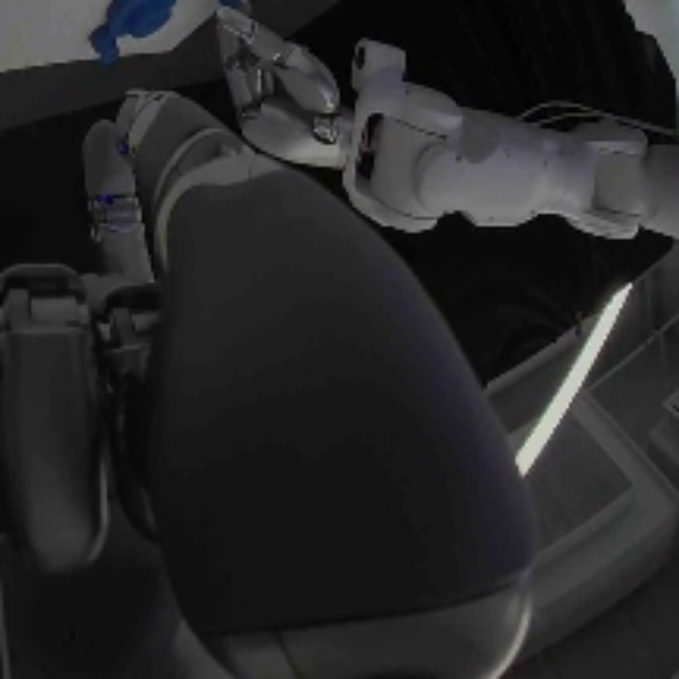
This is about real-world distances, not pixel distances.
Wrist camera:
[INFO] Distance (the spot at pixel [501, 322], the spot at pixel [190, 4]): 1223 mm
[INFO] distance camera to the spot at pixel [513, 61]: 1164 mm
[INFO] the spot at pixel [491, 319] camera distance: 1326 mm
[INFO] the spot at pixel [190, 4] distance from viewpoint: 319 mm
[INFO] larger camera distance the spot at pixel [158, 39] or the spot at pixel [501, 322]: The spot at pixel [501, 322]
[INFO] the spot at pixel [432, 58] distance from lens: 1104 mm
